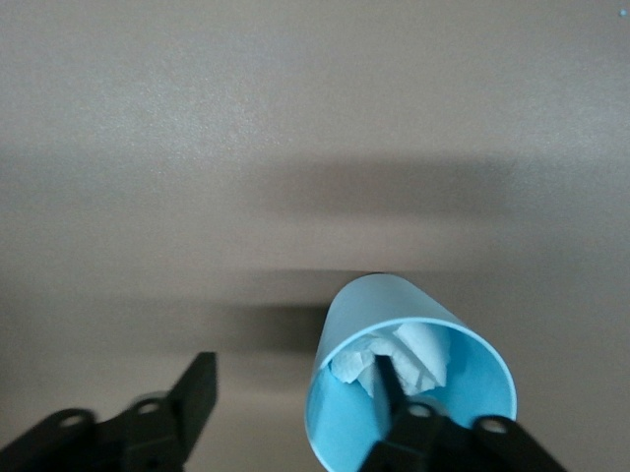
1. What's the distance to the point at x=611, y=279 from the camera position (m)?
0.211 m
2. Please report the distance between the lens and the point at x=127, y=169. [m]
0.197 m
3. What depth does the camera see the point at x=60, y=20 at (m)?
0.181 m
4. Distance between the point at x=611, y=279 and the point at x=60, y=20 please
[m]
0.316 m
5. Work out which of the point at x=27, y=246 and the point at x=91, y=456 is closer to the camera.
The point at x=91, y=456
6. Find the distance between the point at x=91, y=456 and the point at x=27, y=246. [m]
0.153 m
